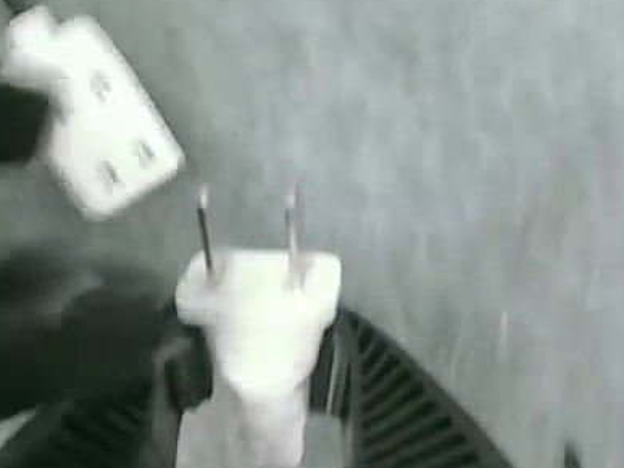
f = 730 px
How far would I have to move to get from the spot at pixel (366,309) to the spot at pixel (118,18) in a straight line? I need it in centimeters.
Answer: 12.4
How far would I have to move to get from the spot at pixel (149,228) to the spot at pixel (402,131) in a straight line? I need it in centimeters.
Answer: 9.5
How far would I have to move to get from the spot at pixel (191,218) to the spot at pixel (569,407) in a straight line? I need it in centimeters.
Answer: 16.2
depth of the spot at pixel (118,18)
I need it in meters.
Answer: 0.222
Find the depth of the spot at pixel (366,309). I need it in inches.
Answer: 9.8
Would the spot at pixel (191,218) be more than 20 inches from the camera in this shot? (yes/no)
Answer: No.
